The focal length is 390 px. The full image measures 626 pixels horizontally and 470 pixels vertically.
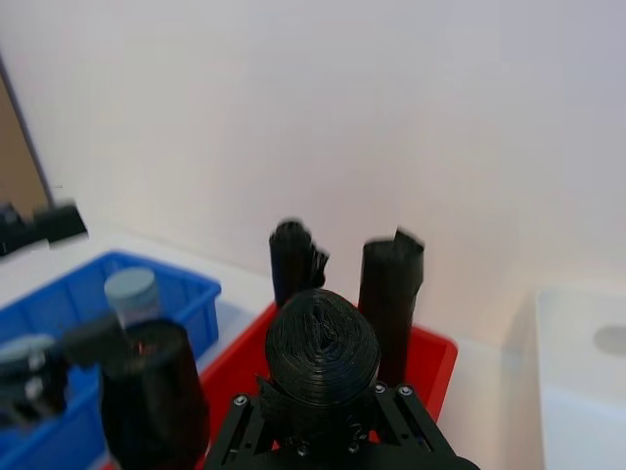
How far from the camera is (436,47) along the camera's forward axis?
0.336 metres

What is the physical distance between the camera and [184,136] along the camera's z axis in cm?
52.7

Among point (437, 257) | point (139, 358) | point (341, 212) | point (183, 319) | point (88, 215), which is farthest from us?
point (88, 215)

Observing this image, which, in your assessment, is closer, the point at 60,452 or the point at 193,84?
the point at 60,452

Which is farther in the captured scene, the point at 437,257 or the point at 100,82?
the point at 100,82

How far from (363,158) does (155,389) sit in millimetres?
302

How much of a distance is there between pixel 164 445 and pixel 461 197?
32.3cm

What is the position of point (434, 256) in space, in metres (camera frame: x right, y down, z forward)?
(0.136, 0.022, 0.420)

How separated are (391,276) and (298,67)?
9.88 inches

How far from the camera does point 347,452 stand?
0.374ft

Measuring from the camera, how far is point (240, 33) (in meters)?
0.423

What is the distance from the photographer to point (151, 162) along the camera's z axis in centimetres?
58.3

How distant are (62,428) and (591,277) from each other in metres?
0.459

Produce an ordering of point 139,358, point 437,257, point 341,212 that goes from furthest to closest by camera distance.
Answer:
point 341,212 → point 437,257 → point 139,358

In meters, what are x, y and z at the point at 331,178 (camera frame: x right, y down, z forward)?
(0.024, -0.065, 0.442)

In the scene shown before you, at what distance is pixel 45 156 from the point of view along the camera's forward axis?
723mm

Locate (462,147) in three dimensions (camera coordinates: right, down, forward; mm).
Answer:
(142, -83, 360)

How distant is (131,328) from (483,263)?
1.095 feet

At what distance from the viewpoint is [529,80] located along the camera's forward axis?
313 mm

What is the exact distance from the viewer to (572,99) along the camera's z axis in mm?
305

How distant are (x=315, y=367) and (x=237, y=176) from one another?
1.403 feet

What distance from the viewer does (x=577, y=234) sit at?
34.3cm

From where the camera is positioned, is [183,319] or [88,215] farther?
[88,215]
